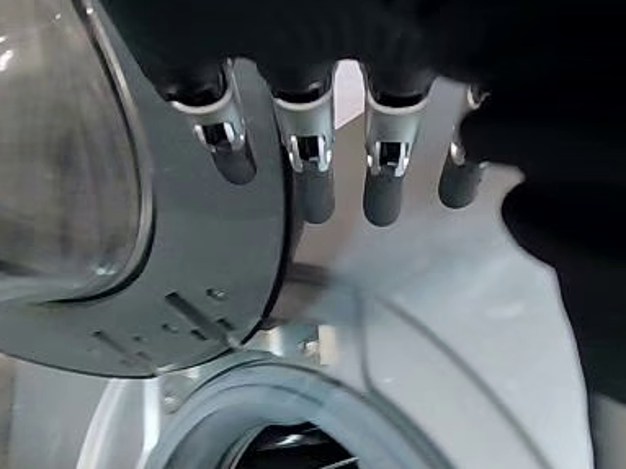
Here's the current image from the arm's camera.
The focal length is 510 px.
Q: Which object lies further away from the lens, the point at (x=234, y=342) or the point at (x=231, y=445)?
(A) the point at (x=231, y=445)
(B) the point at (x=234, y=342)
A: A
Q: Next, the distance between the point at (x=77, y=357) and the point at (x=183, y=357).
(A) 37 millimetres
(B) 8 millimetres
(C) 18 millimetres
(D) 77 millimetres
A: D
Q: Find the distance between the point at (x=46, y=345) and the camera.
(A) 183 millimetres
(B) 355 millimetres
(C) 95 millimetres
A: B
